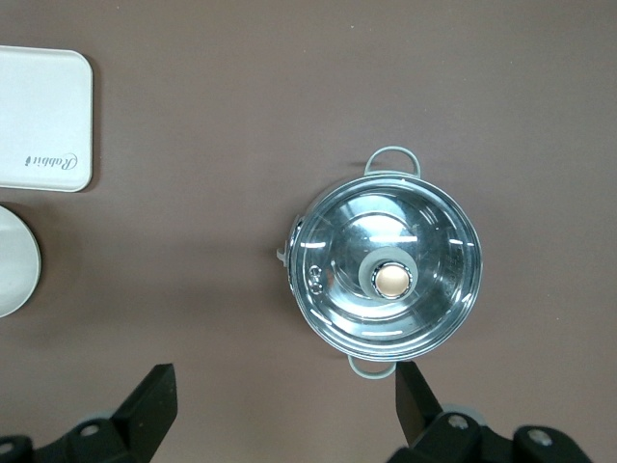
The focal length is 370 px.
distance, fingertips to the steel pot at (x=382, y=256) - 0.289 metres
